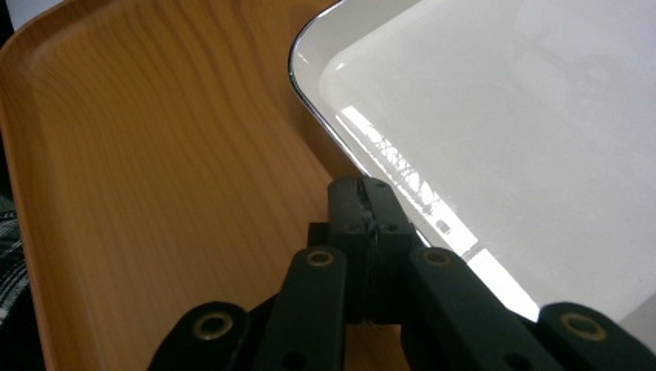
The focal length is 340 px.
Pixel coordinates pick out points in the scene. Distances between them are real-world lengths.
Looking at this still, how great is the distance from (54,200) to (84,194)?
13 millimetres

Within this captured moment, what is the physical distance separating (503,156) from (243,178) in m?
0.097

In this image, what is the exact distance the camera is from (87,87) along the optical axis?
0.564 feet

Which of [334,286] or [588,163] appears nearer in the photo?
[334,286]

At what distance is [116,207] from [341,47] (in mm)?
116

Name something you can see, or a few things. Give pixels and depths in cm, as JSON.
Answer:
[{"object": "wooden tray", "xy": [153, 170], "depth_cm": 14.3}, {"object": "white square dish", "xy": [525, 132], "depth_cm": 12.1}]

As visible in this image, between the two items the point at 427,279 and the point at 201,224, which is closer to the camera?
the point at 427,279

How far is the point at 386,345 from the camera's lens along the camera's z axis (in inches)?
4.01

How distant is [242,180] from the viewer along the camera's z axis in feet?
0.441

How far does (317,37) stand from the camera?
0.448 ft

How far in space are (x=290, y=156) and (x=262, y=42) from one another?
0.067m

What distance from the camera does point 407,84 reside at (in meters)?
0.138

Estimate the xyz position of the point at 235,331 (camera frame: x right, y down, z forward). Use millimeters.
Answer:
(-14, 23, 53)

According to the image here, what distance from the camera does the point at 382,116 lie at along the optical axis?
0.134 m

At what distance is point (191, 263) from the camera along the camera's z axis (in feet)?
0.406

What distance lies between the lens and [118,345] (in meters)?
0.115

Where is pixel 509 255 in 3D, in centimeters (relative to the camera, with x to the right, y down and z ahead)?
(5.7, 2.2, 10.5)

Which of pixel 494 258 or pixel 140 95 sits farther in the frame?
pixel 140 95
